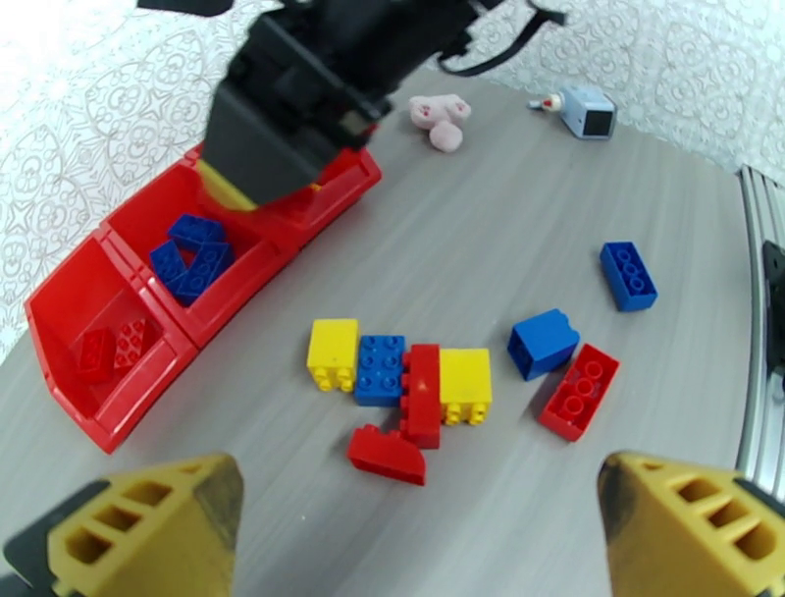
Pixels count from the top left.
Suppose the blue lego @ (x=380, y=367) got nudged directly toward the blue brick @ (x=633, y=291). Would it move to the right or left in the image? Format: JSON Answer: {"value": "right"}
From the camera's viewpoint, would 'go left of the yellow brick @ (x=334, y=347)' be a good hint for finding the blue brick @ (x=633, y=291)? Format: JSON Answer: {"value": "no"}
